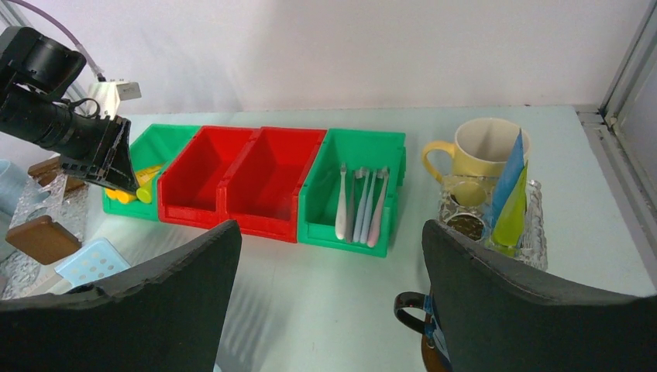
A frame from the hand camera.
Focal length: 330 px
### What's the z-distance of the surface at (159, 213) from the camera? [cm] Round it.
Its depth is about 52 centimetres.

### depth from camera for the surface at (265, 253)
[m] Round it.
Depth: 0.48 metres.

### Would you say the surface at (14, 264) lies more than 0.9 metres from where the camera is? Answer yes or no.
no

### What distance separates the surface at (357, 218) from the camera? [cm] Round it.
Looks like 42 centimetres.

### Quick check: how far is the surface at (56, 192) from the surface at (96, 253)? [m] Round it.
My estimate is 0.22 metres.

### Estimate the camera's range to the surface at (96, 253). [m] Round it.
Around 0.44 metres.

